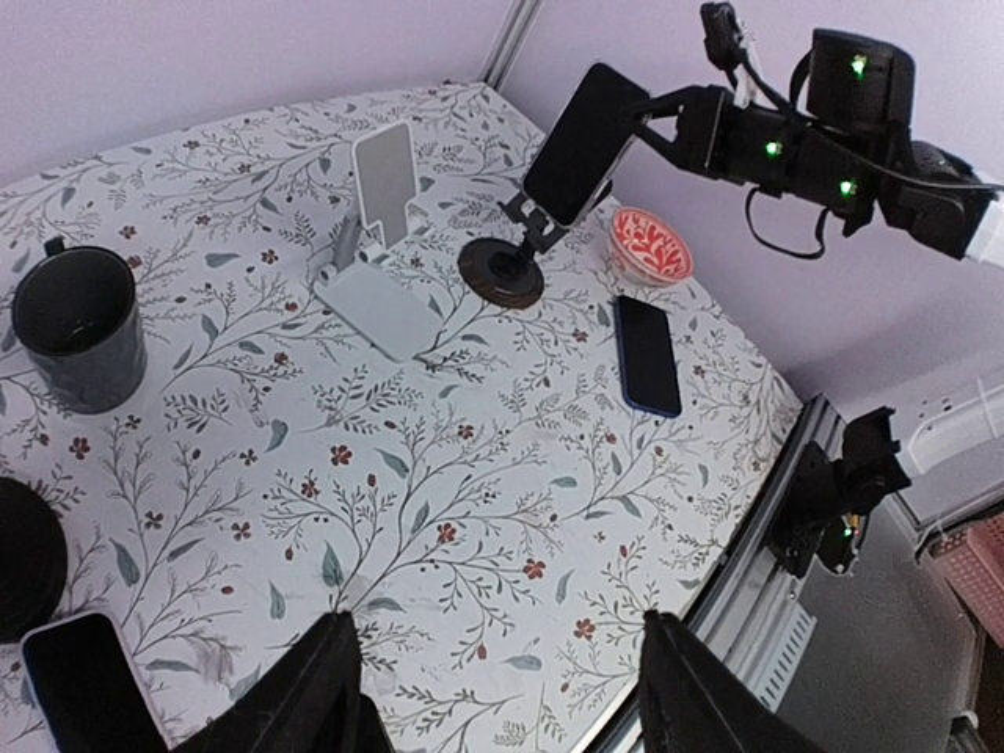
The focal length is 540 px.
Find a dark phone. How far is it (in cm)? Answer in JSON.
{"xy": [85, 689], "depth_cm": 21.2}
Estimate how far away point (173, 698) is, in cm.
24.2
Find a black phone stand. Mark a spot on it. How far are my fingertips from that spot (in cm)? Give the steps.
Where the fingertips would meet: at (498, 639), depth: about 9.4 cm
Black phone stand: at (499, 270), depth: about 52.8 cm
Forward = object depth - fingertip depth = 52.8 - 9.4 = 43.4 cm
Right of the fingertips: about 0.2 cm
Down from the fingertips: about -15.0 cm
Total distance = sqrt(forward^2 + right^2 + down^2) = sqrt(43.4^2 + 0.2^2 + (-15.0)^2) = 45.9 cm
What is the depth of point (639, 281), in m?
0.60
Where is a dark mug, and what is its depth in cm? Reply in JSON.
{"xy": [74, 309], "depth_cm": 30.5}
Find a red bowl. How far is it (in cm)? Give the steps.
Pixel: (647, 242)
Opposite edges: (613, 221), (689, 276)
Apparent span = sqrt((689 - 613)^2 + (276 - 221)^2) = 94 px
True span: about 11.3 cm
Distance from the camera = focal length * true span / apparent span = 540 * 11.3 / 94 = 64.9 cm
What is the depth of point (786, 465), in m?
0.57
